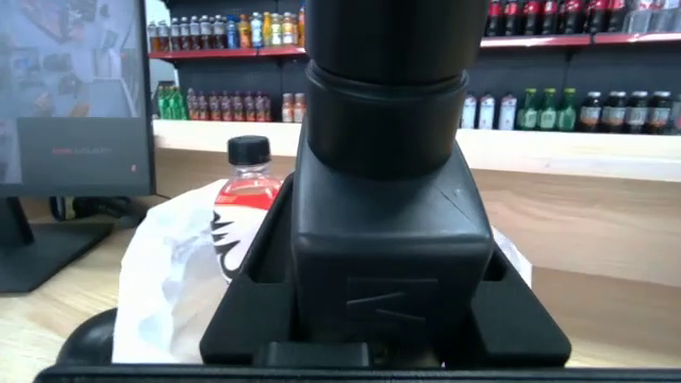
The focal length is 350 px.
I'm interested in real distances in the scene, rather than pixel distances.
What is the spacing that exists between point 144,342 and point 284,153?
233 millimetres

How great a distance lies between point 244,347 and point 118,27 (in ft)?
1.68

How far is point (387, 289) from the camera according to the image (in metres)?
0.07

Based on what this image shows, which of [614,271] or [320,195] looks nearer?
[320,195]

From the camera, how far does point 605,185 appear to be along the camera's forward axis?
0.41 m

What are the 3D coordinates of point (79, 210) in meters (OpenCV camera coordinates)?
(-0.468, 0.033, 0.618)

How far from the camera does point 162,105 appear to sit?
6.486ft

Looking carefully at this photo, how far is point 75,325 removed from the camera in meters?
0.37

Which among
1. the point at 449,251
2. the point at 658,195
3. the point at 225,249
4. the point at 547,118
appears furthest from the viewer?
the point at 547,118

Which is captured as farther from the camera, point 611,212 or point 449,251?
point 611,212

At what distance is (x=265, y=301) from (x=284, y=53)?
1.93 m

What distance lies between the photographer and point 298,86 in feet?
6.52

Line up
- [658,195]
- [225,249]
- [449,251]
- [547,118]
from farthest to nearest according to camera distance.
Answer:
[547,118] > [658,195] > [225,249] > [449,251]

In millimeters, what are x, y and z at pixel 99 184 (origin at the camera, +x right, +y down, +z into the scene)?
(-314, -9, 450)

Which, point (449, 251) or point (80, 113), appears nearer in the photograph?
point (449, 251)

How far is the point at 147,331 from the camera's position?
24.3cm

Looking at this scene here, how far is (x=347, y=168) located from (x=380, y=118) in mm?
13

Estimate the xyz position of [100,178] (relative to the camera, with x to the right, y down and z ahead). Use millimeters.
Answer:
(-312, -18, 449)

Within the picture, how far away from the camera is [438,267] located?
61mm

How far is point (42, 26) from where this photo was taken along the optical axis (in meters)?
0.43

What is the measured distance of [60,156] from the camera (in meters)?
0.44

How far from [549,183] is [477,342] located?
0.43 m

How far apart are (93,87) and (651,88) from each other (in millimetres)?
2089
